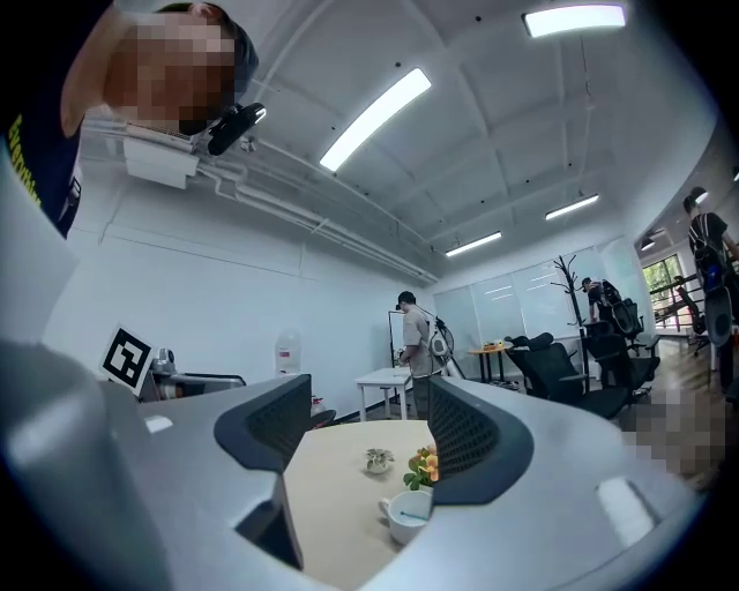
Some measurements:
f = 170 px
Q: Depth check: which is nearer the camera, the point at [473, 151] or the point at [438, 251]?
A: the point at [473, 151]
Q: Which is farther away in this picture, the point at [256, 260] or the point at [328, 351]?
A: the point at [328, 351]
Q: I need to know: is the point at [217, 296] nearer the camera than the point at [372, 189] is?
A: yes
Q: Give me the depth of the point at [418, 326]. (Unit: feet) Round it.
A: approx. 6 feet
Q: how far apart the point at [328, 351] and the point at [217, 296]
(Unit: feet) Round it.
A: approx. 5 feet
Q: Judging from the image, how far is the point at [473, 151] from the point at [438, 251]? (Unit: feet) Round it.
A: approx. 7 feet
Q: Measure how far the point at [256, 260] and the point at [418, 326] are from each other. (Unit: feet) Round it.
A: approx. 7 feet
